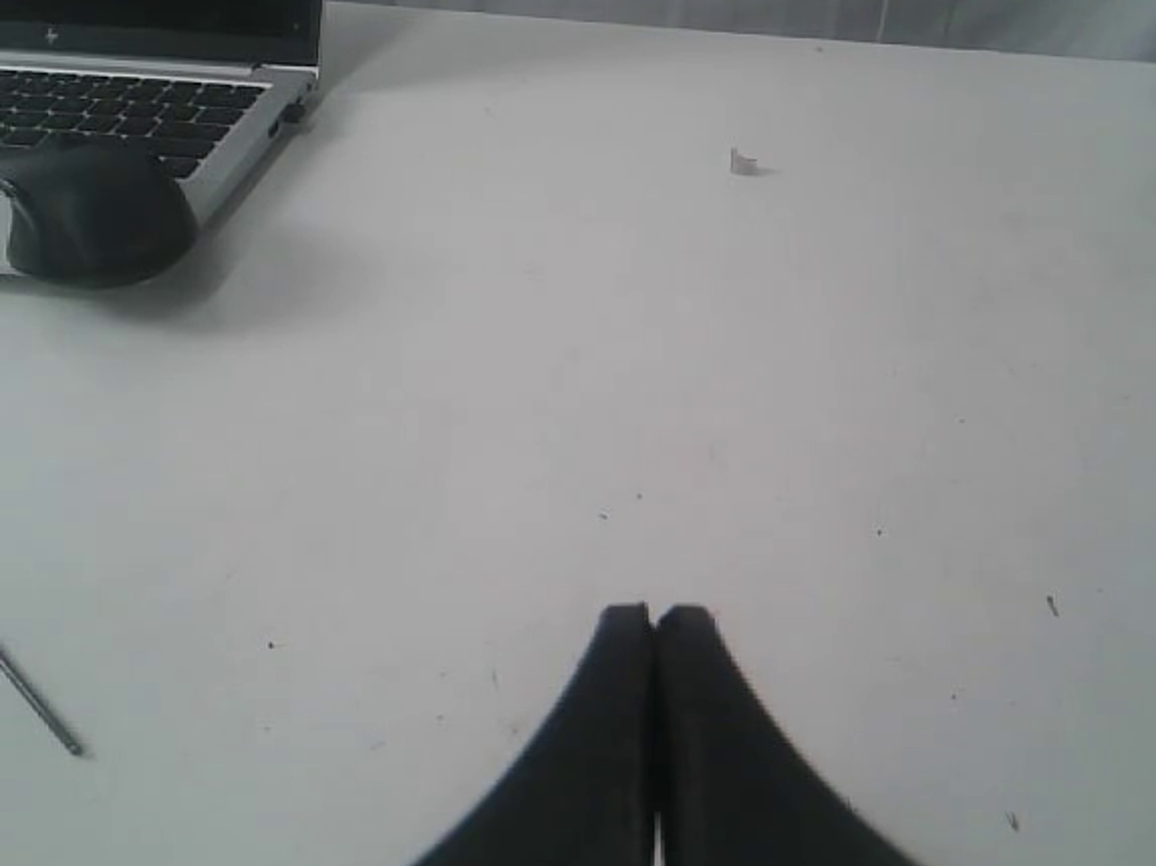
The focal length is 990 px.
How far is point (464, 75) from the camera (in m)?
0.597
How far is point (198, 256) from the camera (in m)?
0.425
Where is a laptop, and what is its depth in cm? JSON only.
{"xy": [152, 77], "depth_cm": 51.4}
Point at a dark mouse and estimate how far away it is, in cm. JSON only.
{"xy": [91, 214], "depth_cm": 36.6}
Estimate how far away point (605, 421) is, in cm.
35.2
